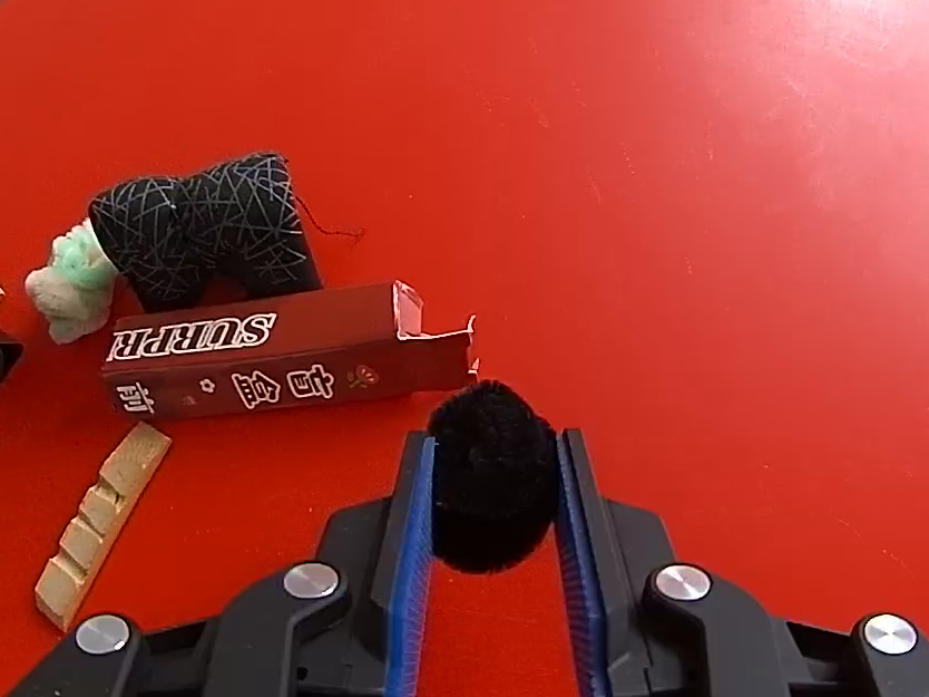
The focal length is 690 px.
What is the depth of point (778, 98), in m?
0.201
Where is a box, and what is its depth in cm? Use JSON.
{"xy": [350, 344], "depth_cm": 14.9}
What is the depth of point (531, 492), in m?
0.106
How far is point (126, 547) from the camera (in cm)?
14.2
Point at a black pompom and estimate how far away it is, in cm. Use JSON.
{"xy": [491, 445], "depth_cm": 10.9}
